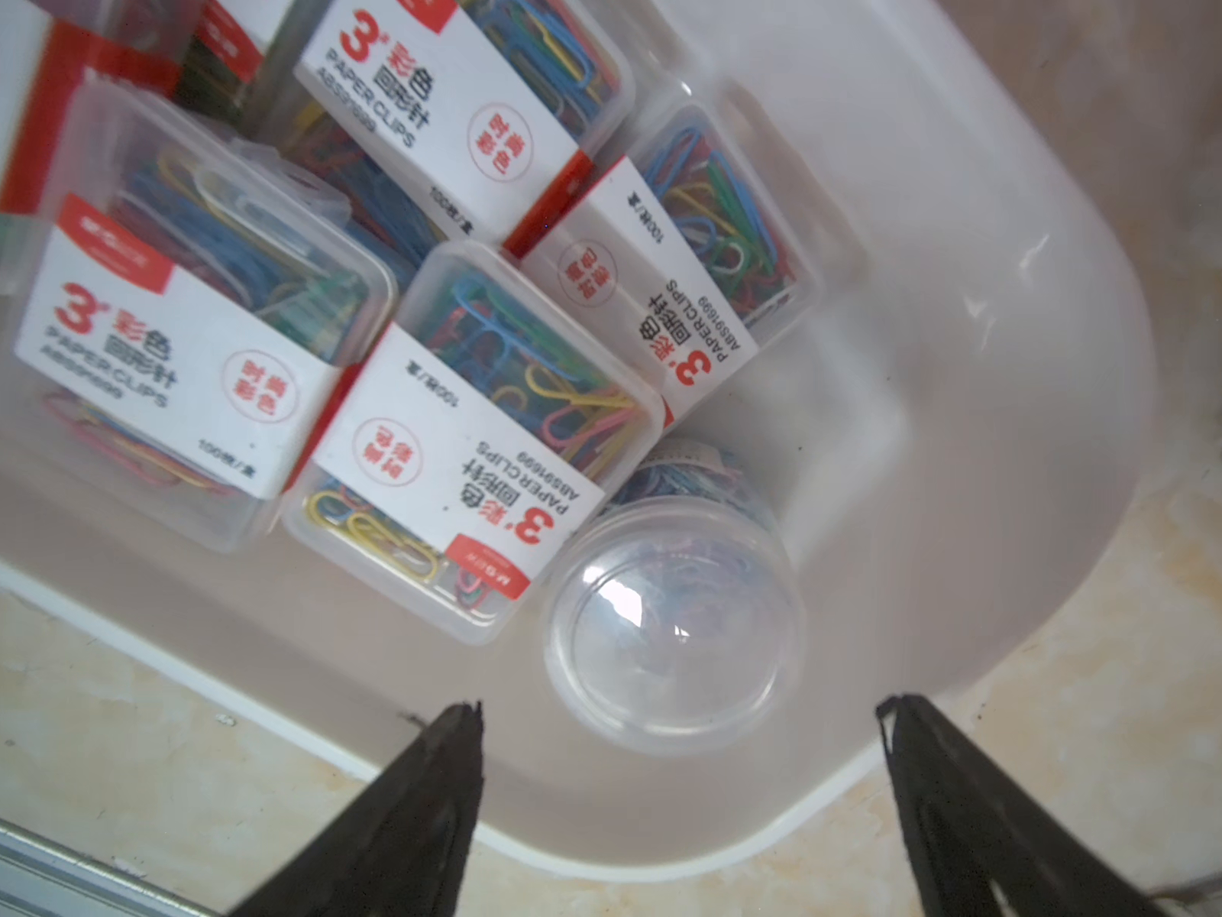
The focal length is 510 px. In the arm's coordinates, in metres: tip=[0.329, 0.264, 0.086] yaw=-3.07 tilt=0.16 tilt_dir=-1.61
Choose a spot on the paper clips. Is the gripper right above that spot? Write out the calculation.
Paper clips: pixel (204, 319)
Going straight down, the gripper lands at: (683, 648)
Error right in the image ≈ -0.088 m
Error up in the image ≈ 0.069 m
Image right, in the arm's axes = (cos(yaw), sin(yaw)) = (cos(-3.07), sin(-3.07)) = (-0.997, -0.072)
Image up, in the arm's axes = (-sin(yaw), cos(yaw)) = (0.072, -0.997)
Move = error right * image right + error up * image up = -0.088 * (-0.997, -0.072) + 0.069 * (0.072, -0.997) = (0.093, -0.062) m
Goal = tip + move = (0.329, 0.264) + (0.093, -0.062) = (0.422, 0.202) m
Length of the move = sqrt(0.093^2 + (-0.062)^2) = 0.112 m
Lined up (within 0.02 m)? 0.112 >= 0.02, so no
